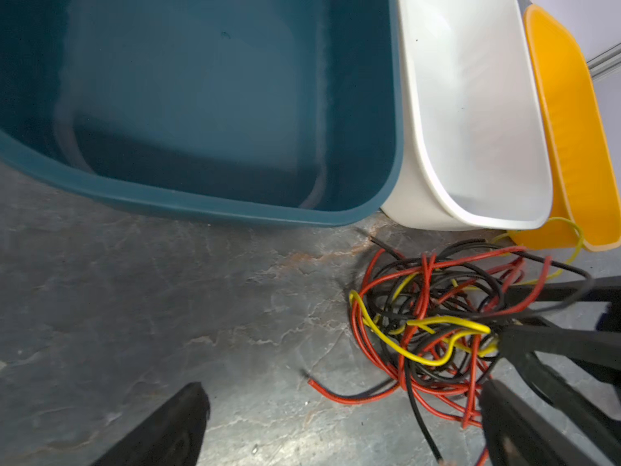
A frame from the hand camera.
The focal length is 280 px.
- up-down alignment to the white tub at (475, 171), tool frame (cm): up: 2.1
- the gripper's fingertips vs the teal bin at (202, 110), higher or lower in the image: lower
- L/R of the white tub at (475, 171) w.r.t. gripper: right
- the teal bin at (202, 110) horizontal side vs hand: left
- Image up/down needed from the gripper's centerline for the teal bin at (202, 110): up
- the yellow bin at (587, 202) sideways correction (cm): right: 32.1
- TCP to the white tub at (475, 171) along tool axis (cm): 21.9
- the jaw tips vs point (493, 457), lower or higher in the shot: higher
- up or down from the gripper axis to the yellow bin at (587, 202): down
